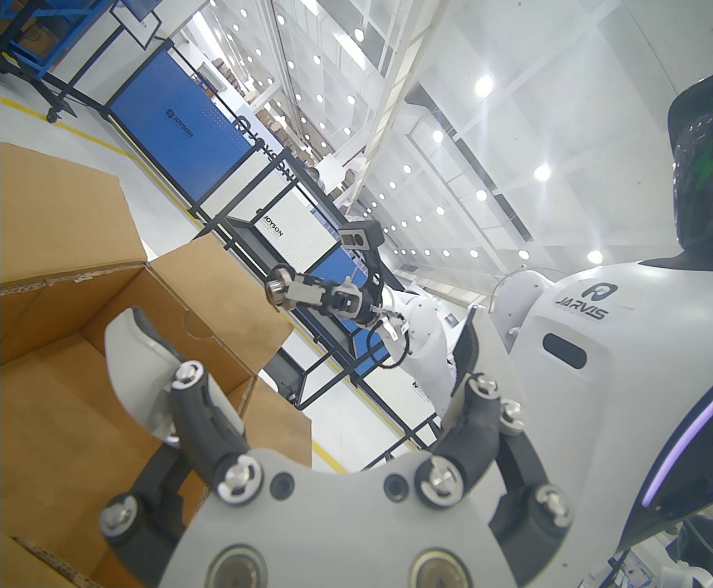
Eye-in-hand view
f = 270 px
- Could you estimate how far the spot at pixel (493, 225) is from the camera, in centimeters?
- 594 cm
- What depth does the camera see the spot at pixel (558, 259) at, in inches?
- 206 in
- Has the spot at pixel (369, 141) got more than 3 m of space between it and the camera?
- yes
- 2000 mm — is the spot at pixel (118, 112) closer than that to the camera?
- no
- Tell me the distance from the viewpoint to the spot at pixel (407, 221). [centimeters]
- 682 cm
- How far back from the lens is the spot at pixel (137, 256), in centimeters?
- 34 cm
